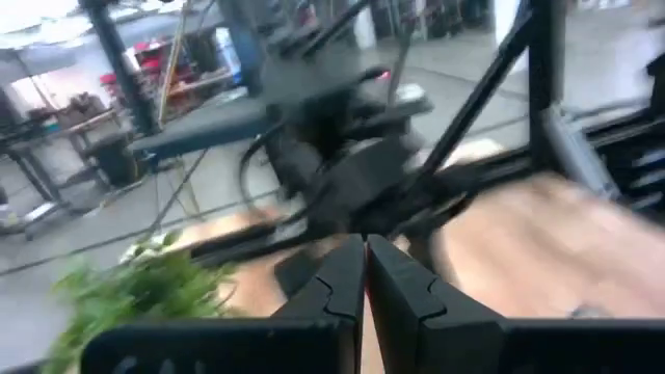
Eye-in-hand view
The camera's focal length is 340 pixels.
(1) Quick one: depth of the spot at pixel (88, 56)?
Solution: 11.0 feet
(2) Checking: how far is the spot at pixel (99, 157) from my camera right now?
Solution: 11.1 feet
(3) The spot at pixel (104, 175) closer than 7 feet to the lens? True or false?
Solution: false
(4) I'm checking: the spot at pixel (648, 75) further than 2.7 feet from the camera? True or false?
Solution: false
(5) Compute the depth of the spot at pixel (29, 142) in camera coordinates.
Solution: 10.4 feet
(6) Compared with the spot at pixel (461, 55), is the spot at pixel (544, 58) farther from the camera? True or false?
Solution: false
